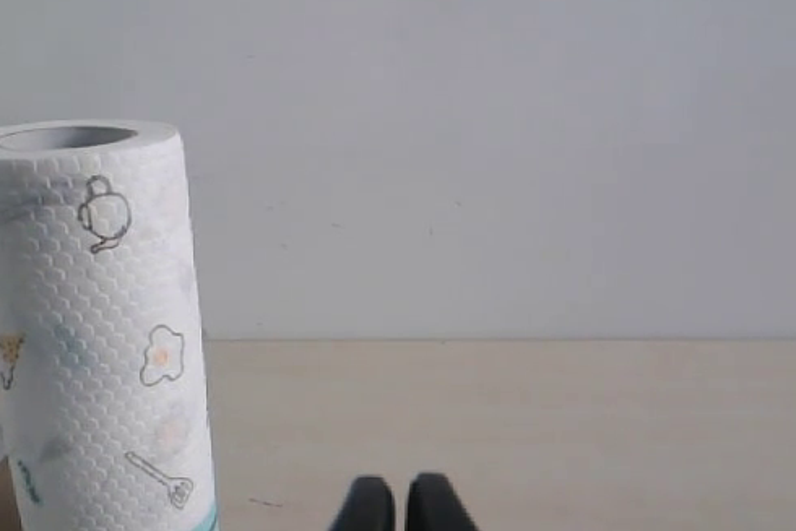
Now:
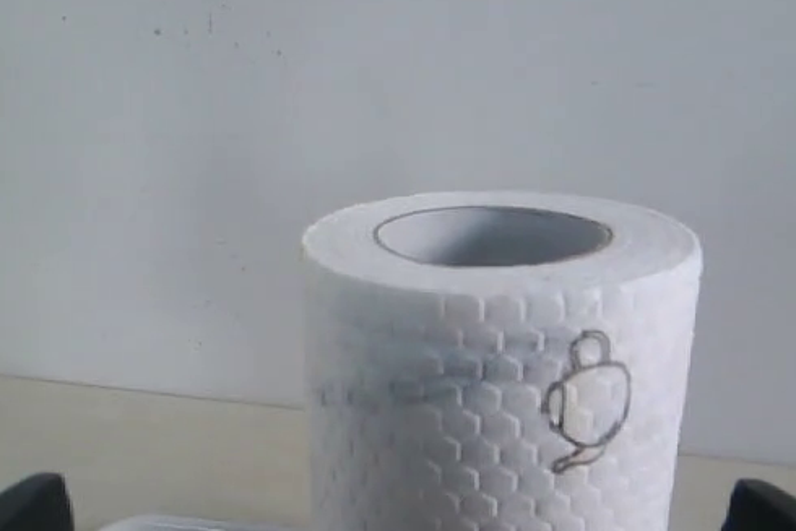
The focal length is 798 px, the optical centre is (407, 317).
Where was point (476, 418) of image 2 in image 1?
[43, 225]
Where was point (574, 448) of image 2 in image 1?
[101, 240]
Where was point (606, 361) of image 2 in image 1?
[110, 192]
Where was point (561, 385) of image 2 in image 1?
[86, 205]
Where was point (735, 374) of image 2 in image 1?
[383, 273]
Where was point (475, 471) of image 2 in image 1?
[48, 255]
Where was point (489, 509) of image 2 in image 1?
[60, 276]
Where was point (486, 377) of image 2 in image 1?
[44, 203]
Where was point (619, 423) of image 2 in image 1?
[126, 226]
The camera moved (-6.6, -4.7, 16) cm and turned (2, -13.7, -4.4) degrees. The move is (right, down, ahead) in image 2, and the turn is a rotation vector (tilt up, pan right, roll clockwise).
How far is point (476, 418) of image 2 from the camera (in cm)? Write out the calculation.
Same point in image 1: (43, 225)
Lens distortion: small
With the camera's turn undone = (43, 225) rotated by (-2, 13.7, 4.4) degrees = (261, 240)
Shift in x = 261 - 476 = -215 px
Pixels from centre = 261 - 407 = -146 px
Depth = (focal length * move right - pixels from centre * move ahead) / shift = (798 * (-6.6) - (-146) * 16) / (-215) = (-5266.8 - (-2336)) / (-215) = -2930.8 / (-215) = 13.6 cm
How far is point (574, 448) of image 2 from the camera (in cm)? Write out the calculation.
Same point in image 1: (101, 240)
Lens distortion: small
With the camera's turn undone = (101, 240) rotated by (-2, 13.7, 4.4) degrees = (311, 257)
Shift in x = 311 - 574 = -263 px
Pixels from centre = 311 - 407 = -96 px
Depth = (focal length * move right - pixels from centre * move ahead) / shift = (798 * (-6.6) - (-96) * 16) / (-263) = (-5266.8 - (-1536)) / (-263) = -3730.8 / (-263) = 14.2 cm
